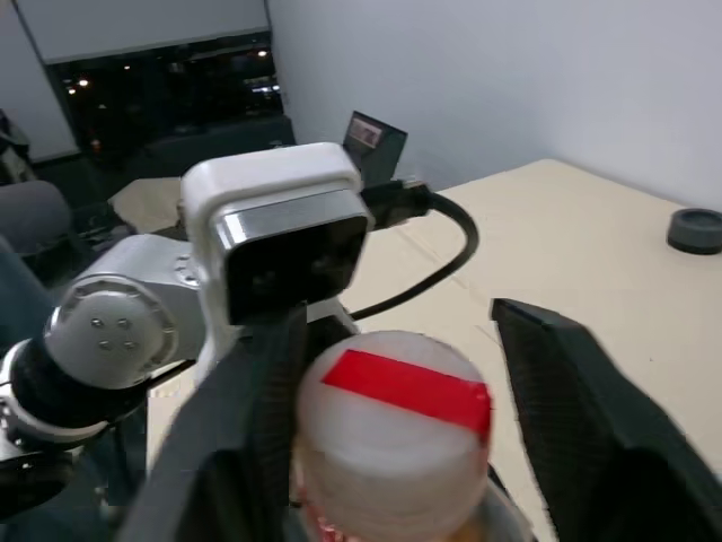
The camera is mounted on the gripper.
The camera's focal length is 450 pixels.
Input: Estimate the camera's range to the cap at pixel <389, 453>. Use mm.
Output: 80 millimeters
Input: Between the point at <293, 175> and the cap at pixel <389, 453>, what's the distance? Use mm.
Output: 70 millimeters
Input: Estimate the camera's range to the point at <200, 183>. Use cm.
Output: 10.9 centimeters
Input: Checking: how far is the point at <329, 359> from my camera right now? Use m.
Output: 0.097 meters
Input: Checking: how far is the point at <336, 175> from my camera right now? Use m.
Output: 0.118 meters
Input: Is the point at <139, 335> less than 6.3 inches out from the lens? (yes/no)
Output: No
